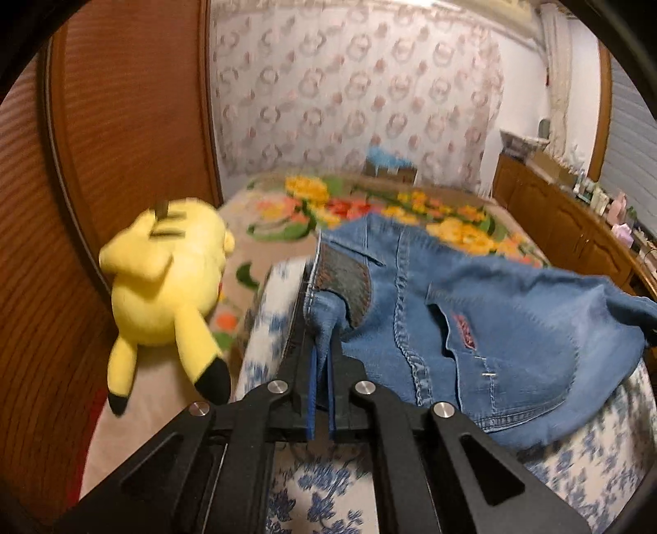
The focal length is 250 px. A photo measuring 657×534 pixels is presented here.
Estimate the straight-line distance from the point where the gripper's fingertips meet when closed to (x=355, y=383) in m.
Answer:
0.053

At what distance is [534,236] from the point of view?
1329mm

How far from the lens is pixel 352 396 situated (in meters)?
0.074

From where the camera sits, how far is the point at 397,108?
59.38 inches

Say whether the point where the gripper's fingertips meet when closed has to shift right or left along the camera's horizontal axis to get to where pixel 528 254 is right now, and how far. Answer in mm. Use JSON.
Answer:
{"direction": "right", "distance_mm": 903}

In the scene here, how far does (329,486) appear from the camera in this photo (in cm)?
12.6

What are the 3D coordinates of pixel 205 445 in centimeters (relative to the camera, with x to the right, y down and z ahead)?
(-3.3, 4.8, 5.4)

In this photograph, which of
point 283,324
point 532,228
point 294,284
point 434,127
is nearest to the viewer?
point 283,324

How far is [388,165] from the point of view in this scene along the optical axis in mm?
1629

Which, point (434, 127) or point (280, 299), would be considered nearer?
point (280, 299)

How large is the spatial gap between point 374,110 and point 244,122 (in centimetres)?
96.7

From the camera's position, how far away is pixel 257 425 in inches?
2.37

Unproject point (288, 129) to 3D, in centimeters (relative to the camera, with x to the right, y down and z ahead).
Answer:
(-25.0, -108.0, 163.4)

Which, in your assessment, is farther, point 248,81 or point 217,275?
point 248,81

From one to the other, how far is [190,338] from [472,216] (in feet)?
4.130

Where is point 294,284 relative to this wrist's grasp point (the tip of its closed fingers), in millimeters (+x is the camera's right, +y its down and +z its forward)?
(-29, -26, 140)

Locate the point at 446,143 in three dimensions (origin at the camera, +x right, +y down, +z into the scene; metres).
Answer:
(0.976, -1.036, 1.614)

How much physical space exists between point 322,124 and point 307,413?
1.919 meters

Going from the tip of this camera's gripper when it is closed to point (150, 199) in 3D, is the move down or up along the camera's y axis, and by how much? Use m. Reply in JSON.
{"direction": "up", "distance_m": 0.252}

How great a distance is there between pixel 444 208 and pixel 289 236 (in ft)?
2.652

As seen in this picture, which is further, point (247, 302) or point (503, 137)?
point (503, 137)

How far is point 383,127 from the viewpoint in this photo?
63.60 inches

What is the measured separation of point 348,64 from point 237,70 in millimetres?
789

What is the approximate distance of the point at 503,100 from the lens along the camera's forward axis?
127.3 cm

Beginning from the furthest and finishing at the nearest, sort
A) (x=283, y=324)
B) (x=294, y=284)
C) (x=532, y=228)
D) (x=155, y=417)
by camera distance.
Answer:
1. (x=532, y=228)
2. (x=155, y=417)
3. (x=294, y=284)
4. (x=283, y=324)

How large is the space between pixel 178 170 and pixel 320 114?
127.6 cm

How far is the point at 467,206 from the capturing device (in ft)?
3.814
